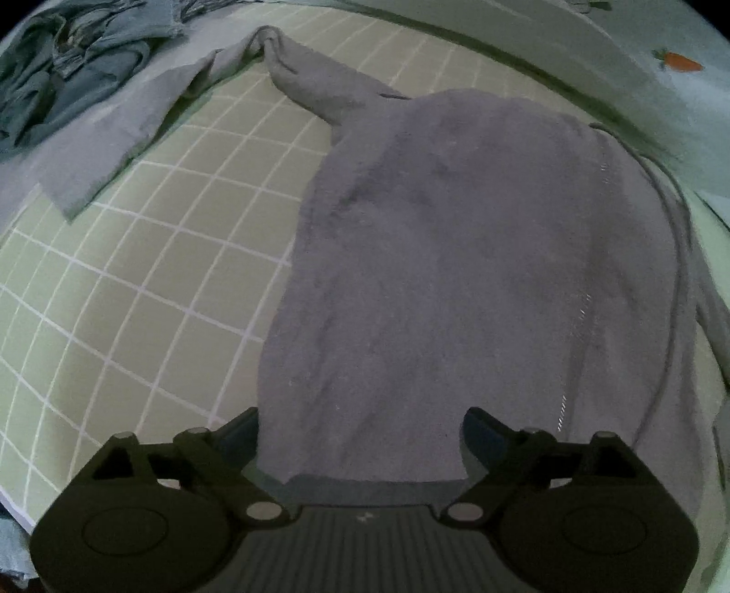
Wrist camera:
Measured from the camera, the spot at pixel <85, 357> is 13.8 centimeters away.
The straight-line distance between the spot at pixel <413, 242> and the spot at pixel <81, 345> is 19.4 centimeters.
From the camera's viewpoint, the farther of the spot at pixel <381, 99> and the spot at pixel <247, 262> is the spot at pixel <381, 99>.
